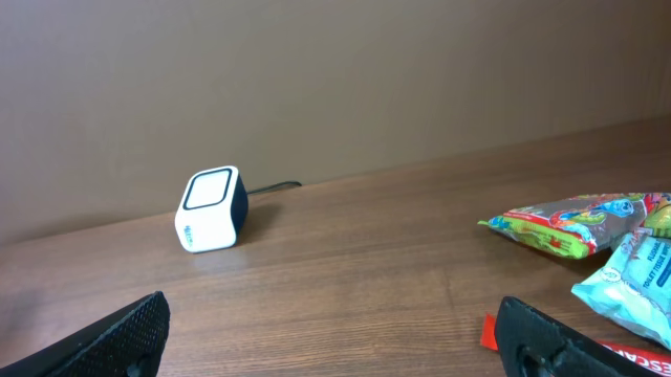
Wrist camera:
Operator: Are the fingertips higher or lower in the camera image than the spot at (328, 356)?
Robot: higher
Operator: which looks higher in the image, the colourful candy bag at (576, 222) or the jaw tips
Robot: the colourful candy bag at (576, 222)
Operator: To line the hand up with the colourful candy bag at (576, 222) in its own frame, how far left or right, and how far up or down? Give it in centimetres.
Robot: 20.7 centimetres to the right / 7.6 centimetres down
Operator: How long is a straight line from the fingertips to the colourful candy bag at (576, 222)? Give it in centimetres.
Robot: 28.4 centimetres
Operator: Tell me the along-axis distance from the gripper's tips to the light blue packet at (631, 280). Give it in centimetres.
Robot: 13.6 centimetres
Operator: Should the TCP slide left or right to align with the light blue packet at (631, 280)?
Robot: right
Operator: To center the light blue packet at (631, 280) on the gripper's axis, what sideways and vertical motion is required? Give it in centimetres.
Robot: 22.9 centimetres to the right / 10.1 centimetres down
